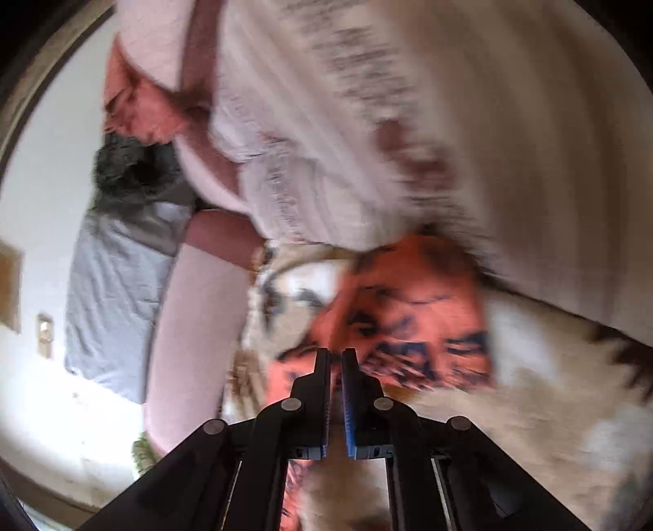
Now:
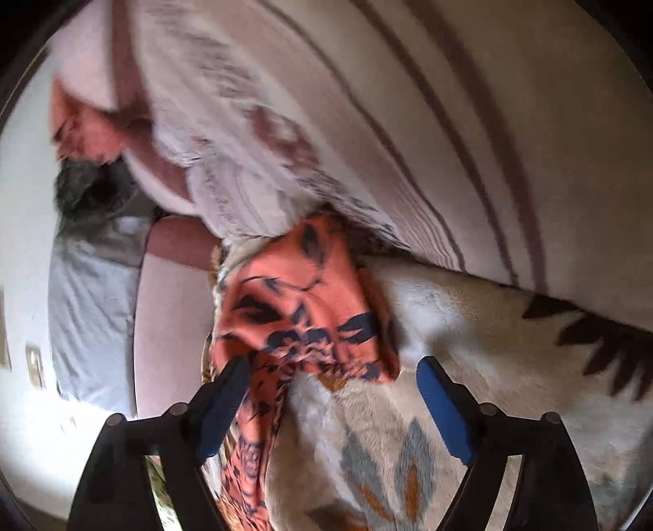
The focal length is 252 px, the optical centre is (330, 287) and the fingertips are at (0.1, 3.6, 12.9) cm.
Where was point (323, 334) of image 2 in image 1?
[418, 348]
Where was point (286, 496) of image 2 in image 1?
[332, 508]
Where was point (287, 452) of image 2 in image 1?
[336, 462]
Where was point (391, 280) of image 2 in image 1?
[489, 303]
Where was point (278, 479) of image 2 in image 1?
[326, 489]
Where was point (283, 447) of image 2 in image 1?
[331, 458]
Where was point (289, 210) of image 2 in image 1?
[378, 223]
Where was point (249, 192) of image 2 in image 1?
[329, 199]
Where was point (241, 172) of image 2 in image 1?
[323, 177]
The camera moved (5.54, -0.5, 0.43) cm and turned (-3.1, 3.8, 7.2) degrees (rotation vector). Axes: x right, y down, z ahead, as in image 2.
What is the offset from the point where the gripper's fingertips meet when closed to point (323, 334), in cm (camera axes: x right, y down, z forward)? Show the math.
Match in image 1: (418, 348)
Lens distortion: too large to triangulate
Depth ≈ 14.8 cm
Right of the camera = (x - centre x) × depth / focal length = (323 - 330) × 14.8 / 252 = -0.4 cm
Down from the camera = (y - centre y) × depth / focal length = (334 - 287) × 14.8 / 252 = 2.8 cm
Offset = (right, down, depth) - fingertips = (-0.4, 2.8, 14.8) - (0.1, 3.6, 12.9) = (-0.5, -0.8, 1.9) cm
Would closing now pinch that exact spot? no
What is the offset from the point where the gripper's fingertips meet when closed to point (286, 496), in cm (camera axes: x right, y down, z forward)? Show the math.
Match in image 1: (332, 508)
Lens distortion: too large to triangulate
Depth ≈ 17.3 cm
Right of the camera ≈ -4.1 cm
Down from the camera ≈ 19.7 cm
Offset = (right, down, depth) - fingertips = (-4.1, 19.7, 17.3) - (0.1, 3.6, 12.9) = (-4.2, 16.1, 4.4) cm
Would closing now pinch that exact spot? no
